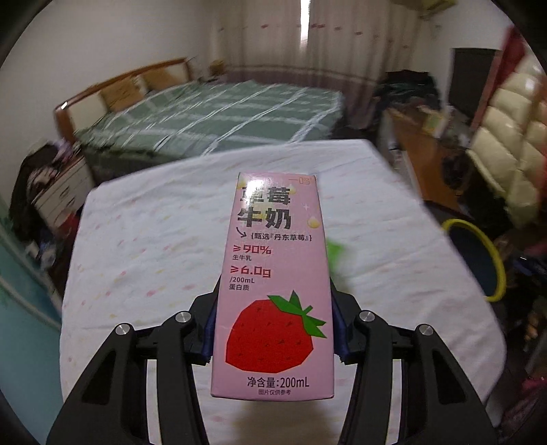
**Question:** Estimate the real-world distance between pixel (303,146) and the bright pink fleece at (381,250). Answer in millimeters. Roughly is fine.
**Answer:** Not in this picture

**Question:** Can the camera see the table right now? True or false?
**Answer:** True

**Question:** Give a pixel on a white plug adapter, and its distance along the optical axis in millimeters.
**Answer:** White plug adapter not found

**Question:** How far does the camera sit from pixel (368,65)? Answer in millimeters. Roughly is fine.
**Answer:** 1979

